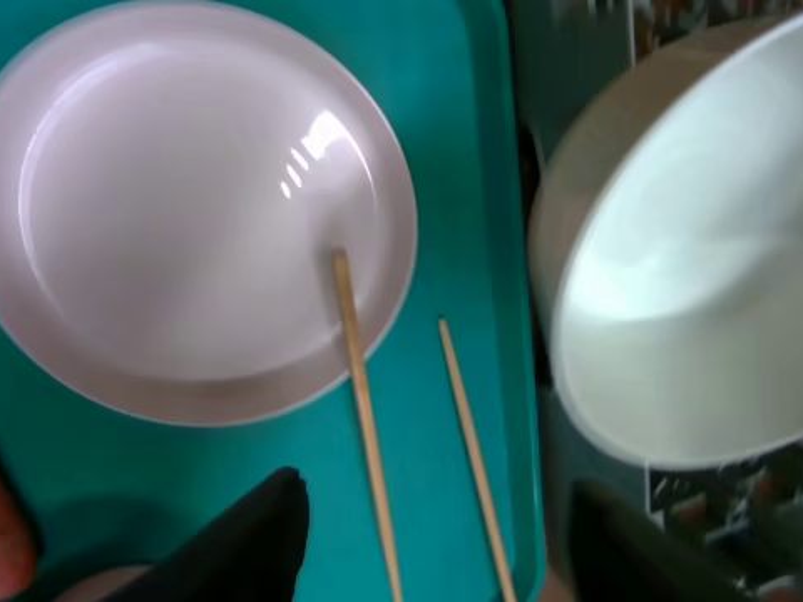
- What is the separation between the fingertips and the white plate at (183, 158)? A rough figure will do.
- 21 cm
